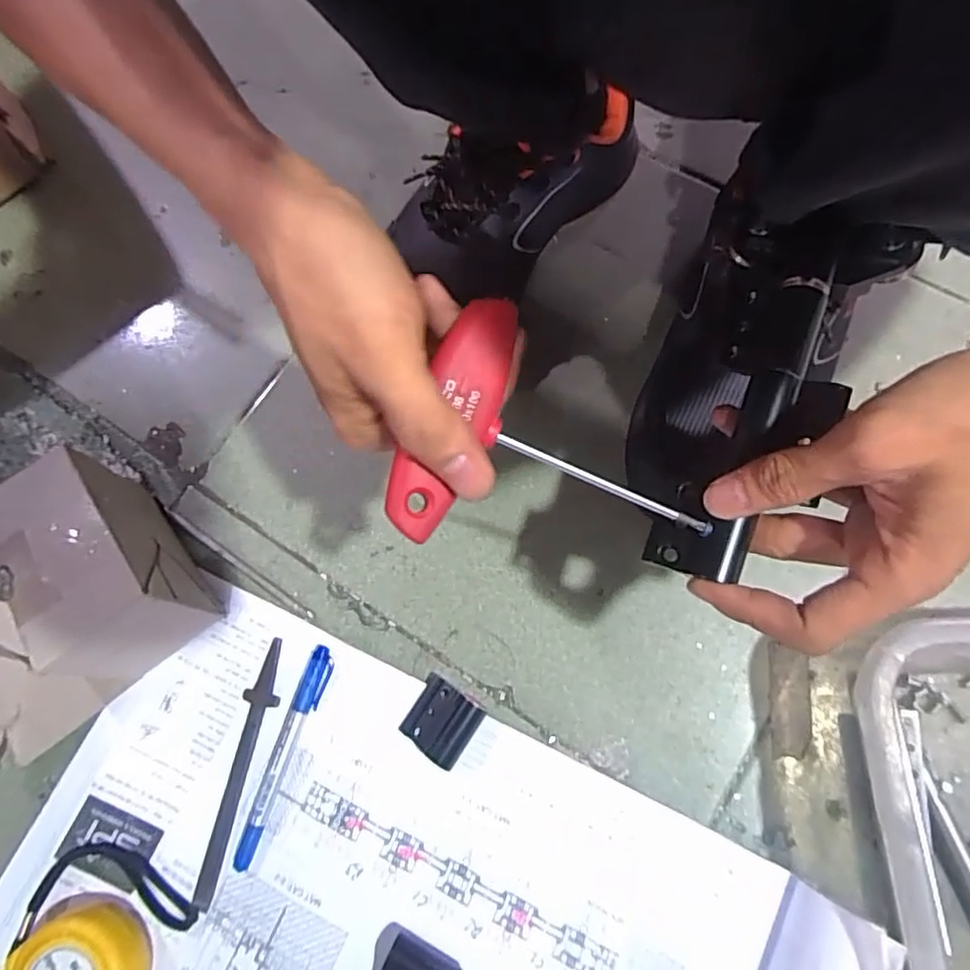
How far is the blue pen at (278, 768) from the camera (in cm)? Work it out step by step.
Opposite edges: (328, 646), (233, 869)
Physical span across the view ≈ 14.6 cm
Span in pixels = √((328 − 233)² + (869 − 646)²) = 242 px
Focal length ≈ 620 px
Depth = focal length × physical span ÷ span in pixels = 620 × 14.6 ÷ 242 = 37.4 cm
